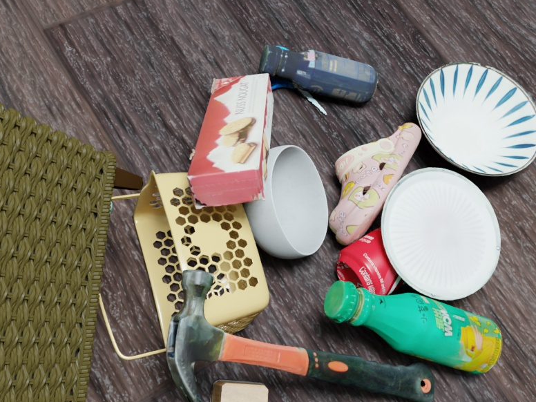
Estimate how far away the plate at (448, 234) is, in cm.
74.3
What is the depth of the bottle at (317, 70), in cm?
86.4
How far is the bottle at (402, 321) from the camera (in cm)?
71.4
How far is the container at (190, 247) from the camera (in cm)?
69.3
